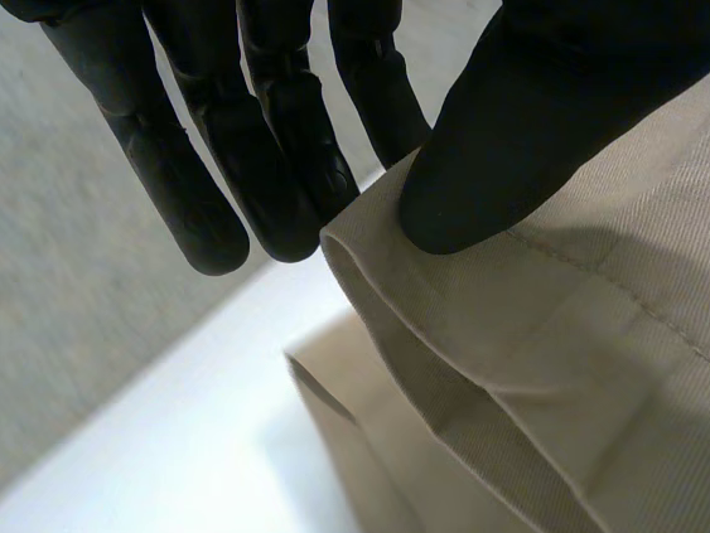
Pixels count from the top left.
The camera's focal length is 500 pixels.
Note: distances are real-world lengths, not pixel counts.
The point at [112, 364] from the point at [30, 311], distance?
approx. 0.10 m
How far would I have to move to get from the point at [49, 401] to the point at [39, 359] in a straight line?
approx. 0.05 m
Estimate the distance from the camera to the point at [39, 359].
approx. 0.53 m
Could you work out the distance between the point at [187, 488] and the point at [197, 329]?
approx. 0.28 m
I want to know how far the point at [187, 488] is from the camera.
approx. 0.33 m
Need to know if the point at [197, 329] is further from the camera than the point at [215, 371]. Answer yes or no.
yes
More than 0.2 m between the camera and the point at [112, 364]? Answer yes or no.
yes
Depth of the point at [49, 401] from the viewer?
approx. 0.54 m
